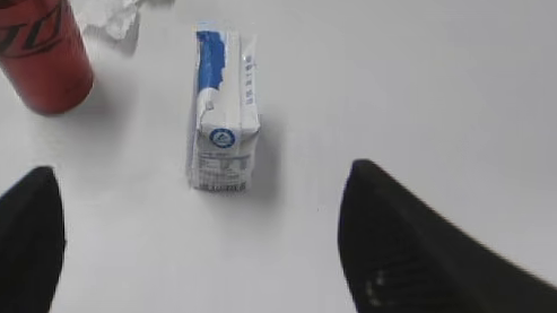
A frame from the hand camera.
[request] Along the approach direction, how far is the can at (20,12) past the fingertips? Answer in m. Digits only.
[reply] 0.181
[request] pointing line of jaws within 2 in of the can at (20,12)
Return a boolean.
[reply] false
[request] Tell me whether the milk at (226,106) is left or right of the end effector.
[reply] right
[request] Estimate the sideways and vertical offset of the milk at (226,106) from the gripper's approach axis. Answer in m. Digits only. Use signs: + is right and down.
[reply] (0.013, 0.052)
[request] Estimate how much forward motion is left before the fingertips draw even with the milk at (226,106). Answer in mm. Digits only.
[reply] 158
